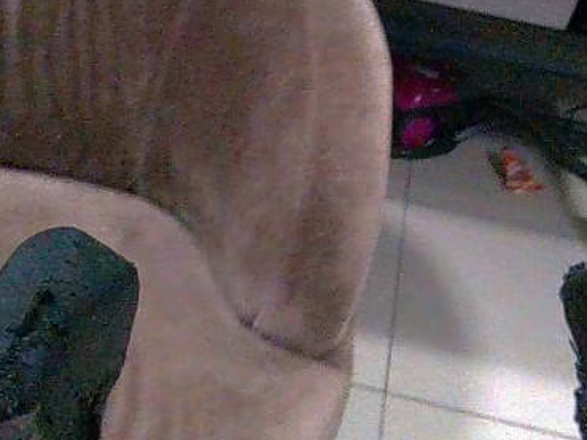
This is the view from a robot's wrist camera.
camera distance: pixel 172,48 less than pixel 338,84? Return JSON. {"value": false}
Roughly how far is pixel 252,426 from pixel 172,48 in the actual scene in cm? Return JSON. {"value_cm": 38.0}
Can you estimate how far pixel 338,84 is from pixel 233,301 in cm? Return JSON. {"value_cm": 22.9}
